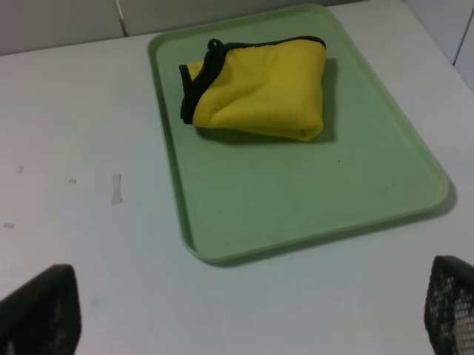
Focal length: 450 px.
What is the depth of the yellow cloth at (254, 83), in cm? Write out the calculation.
True size ≈ 11.9 cm
Edges: (216, 78), (321, 92)
Apparent size = sqrt((321 - 216)^2 + (92 - 78)^2) = 106 px
Distance = focal length * true size / apparent size = 450 * 11.9 / 106 = 50.5 cm
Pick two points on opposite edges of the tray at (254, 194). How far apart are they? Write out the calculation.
True size ≈ 26.5 cm
Edges: (168, 153), (396, 104)
Apparent size = sqrt((396 - 168)^2 + (153 - 104)^2) = 233 px
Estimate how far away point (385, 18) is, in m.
0.638
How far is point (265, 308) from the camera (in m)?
0.384
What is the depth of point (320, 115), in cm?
49.5
